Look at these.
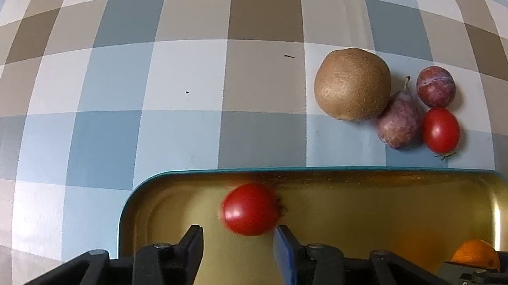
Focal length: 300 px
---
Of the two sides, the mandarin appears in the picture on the right.
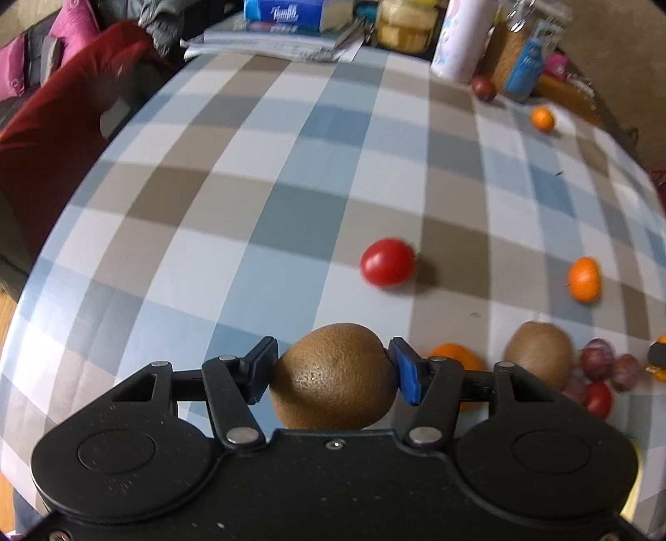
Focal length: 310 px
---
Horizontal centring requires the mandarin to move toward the left.
